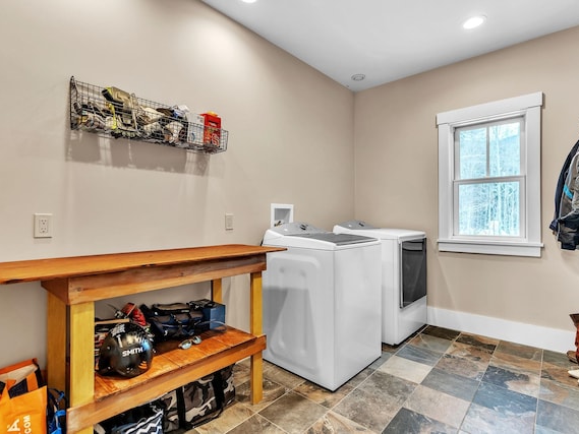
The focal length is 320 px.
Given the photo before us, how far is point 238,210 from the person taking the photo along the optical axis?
243 centimetres

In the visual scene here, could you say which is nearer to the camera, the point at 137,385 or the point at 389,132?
the point at 137,385

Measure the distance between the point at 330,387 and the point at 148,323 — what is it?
1160 mm

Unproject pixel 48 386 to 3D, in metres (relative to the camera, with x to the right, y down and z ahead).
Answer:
(-1.12, 0.79, 1.50)

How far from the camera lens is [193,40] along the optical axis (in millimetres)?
2144

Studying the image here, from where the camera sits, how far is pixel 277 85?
2.76 m

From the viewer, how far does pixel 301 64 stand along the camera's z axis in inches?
118

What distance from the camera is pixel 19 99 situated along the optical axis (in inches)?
58.5

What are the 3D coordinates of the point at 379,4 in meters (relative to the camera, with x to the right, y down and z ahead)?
(0.62, -1.47, 2.20)

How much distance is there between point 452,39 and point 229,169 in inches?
83.3

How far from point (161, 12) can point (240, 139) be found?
916 mm

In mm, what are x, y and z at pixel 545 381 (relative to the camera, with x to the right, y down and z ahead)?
(1683, 1082, 2087)

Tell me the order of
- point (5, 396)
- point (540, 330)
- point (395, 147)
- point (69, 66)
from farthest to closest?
point (395, 147) > point (540, 330) > point (69, 66) > point (5, 396)

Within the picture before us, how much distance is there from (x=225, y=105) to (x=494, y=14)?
2054 millimetres

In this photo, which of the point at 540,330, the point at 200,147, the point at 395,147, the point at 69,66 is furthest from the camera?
the point at 395,147

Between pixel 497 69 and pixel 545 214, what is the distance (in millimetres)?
1321

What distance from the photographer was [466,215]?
3052mm

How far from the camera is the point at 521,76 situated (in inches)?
105

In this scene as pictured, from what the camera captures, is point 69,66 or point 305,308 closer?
point 69,66

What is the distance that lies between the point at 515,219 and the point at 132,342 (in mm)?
3049

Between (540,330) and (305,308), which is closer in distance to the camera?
(305,308)

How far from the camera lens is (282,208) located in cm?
277

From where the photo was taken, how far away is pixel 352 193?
3.68m
